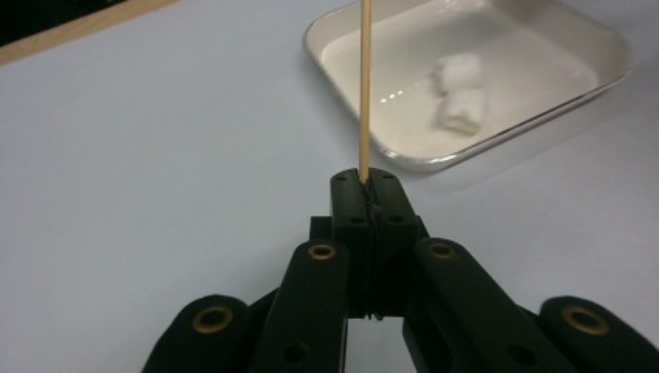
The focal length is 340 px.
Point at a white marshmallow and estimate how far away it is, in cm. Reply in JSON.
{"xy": [465, 103], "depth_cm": 18.0}
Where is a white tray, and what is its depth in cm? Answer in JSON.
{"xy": [555, 58], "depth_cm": 20.6}
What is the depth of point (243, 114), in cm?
22.6
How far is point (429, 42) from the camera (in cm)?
23.3
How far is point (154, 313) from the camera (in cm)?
16.0
